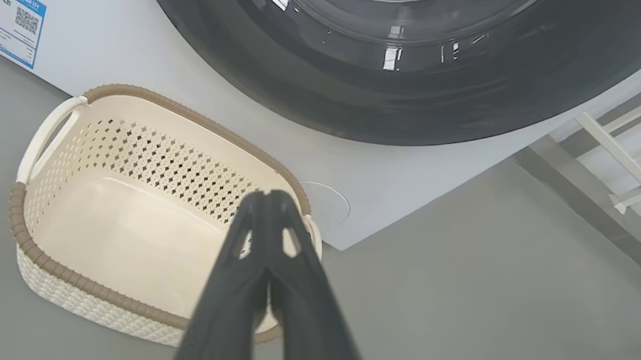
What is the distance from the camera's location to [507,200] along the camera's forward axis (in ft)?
3.822

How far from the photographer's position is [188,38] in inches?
14.11

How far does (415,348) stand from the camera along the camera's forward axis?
0.672 m

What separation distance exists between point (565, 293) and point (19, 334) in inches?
45.32

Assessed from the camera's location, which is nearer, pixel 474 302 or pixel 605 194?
pixel 474 302

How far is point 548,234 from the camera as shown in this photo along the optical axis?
122.0 cm

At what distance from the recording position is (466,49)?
357 millimetres

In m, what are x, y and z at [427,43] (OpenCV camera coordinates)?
(0.098, -0.125, 0.371)

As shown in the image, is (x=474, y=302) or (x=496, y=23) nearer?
(x=496, y=23)

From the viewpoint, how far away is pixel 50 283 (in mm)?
305

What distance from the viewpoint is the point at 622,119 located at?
4.292 feet

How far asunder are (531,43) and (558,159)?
1.185 metres

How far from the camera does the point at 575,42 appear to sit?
0.321 meters

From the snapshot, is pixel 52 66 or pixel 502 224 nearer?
pixel 52 66

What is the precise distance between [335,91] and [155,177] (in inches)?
10.64

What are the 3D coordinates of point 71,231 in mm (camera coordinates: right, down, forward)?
(-275, 59, 433)

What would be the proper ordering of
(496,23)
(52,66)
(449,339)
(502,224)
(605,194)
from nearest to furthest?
1. (496,23)
2. (52,66)
3. (449,339)
4. (502,224)
5. (605,194)

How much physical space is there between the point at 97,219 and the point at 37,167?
14.5cm

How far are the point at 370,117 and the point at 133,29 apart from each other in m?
0.262

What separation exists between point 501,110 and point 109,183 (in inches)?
17.34

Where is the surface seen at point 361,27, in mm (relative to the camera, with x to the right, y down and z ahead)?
(39, -145, 381)

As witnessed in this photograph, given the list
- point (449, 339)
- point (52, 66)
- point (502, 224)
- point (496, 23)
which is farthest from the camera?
point (502, 224)

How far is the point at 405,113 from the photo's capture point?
1.273 feet
